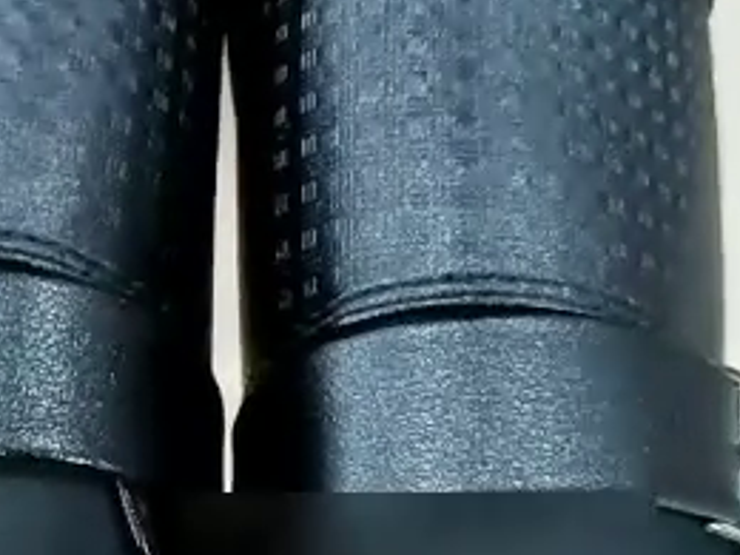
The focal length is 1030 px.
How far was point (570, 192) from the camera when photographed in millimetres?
117

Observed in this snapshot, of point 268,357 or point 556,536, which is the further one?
point 268,357

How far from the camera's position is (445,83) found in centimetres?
11.7

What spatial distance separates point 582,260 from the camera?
0.376 ft

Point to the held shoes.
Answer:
(240, 166)

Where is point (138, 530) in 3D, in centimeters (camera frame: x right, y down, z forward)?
(-2.4, 2.6, 10.4)

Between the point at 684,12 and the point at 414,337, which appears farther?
the point at 684,12

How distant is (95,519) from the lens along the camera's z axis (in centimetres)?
10.0

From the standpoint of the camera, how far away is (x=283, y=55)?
12.8 centimetres

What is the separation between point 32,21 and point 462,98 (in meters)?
0.050

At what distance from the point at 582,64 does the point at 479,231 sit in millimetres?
26

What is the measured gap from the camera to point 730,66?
15.87 inches

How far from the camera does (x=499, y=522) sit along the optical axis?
9.9cm

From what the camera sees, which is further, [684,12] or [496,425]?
[684,12]

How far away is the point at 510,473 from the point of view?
104 mm

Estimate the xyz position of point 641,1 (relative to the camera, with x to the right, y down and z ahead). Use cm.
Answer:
(3.6, -3.6, 12.8)

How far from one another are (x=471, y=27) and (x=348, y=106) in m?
0.017

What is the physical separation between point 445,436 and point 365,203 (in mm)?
28
